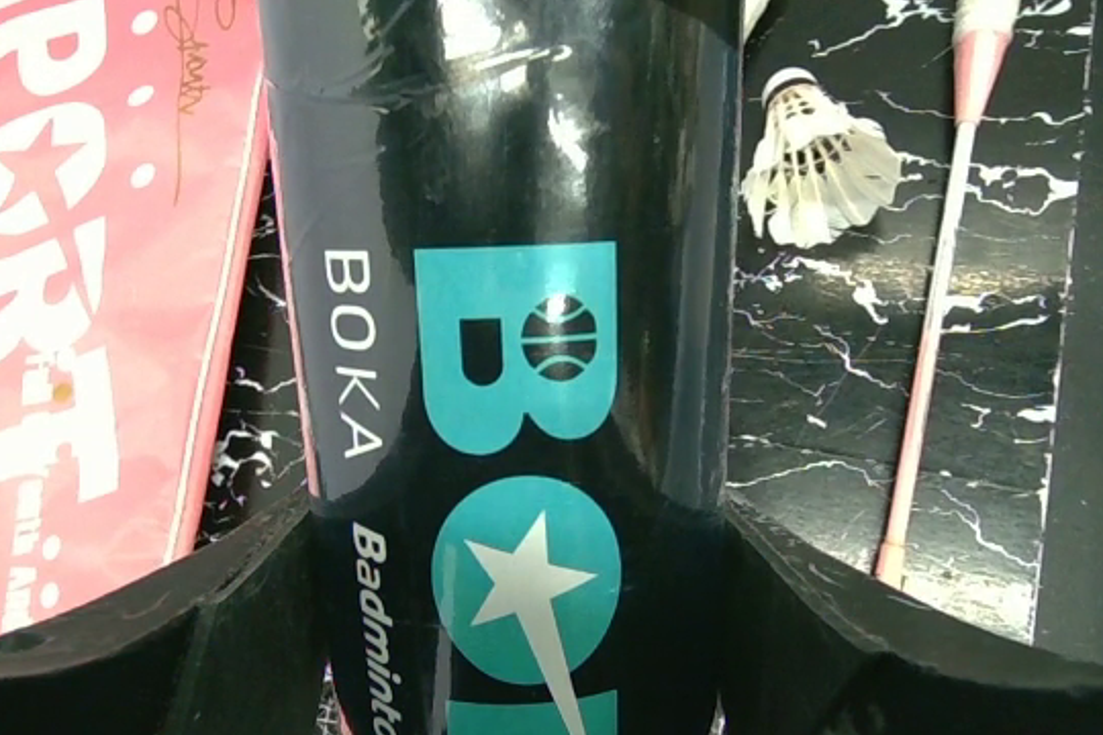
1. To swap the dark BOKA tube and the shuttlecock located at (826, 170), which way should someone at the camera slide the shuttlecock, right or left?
left
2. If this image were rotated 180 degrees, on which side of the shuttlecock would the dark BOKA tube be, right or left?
right
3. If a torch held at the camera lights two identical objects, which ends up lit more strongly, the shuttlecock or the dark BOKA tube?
the dark BOKA tube
